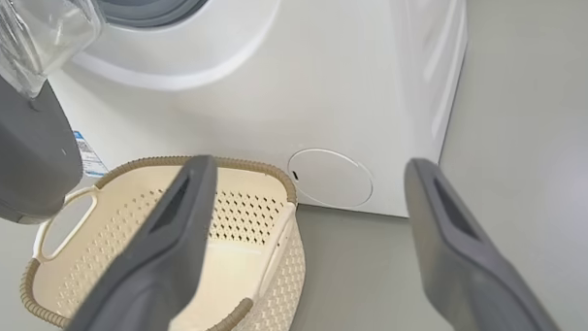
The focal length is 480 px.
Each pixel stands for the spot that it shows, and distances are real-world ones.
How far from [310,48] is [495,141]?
35.1 cm

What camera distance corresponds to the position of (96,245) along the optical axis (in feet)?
1.931

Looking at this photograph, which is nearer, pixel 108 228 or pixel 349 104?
pixel 349 104

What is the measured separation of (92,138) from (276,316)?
0.410m

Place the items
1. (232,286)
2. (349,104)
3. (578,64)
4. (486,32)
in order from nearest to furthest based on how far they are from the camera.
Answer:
(349,104) < (232,286) < (578,64) < (486,32)

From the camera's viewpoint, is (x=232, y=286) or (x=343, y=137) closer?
(x=343, y=137)

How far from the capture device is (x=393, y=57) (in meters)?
0.409

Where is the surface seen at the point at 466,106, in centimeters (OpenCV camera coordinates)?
(26.5, -9.1, 72.2)

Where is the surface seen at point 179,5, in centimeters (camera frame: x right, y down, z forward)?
(-12.1, -16.8, 48.1)

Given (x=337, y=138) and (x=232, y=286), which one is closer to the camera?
(x=337, y=138)

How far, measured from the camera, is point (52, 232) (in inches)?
21.31

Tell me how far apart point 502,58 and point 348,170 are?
16.52 inches

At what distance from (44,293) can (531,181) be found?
57.0cm

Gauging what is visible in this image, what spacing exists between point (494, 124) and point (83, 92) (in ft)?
1.884

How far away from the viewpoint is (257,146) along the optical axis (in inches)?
22.58

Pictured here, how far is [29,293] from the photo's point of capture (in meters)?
0.499

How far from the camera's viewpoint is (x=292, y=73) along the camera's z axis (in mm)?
467

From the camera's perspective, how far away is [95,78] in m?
0.593

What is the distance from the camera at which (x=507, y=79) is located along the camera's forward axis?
744 millimetres

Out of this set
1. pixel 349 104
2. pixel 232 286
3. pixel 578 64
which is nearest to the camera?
pixel 349 104

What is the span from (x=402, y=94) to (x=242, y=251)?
0.996ft

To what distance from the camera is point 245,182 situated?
564 millimetres

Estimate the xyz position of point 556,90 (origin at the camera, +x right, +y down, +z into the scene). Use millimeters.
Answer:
(391, -110, 693)
